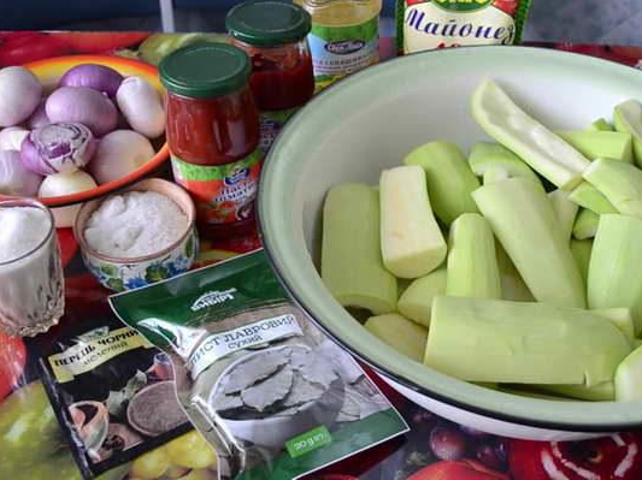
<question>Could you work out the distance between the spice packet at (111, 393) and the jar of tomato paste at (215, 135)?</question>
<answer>Approx. 18.5 cm</answer>
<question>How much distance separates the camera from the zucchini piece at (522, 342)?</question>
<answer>Approx. 65.8 cm</answer>
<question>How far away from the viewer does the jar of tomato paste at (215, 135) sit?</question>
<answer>Approx. 74.0 cm</answer>
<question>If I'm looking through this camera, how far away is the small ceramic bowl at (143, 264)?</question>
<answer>Approx. 74.1 cm</answer>
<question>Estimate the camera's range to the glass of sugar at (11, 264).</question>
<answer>Approx. 70.1 cm</answer>
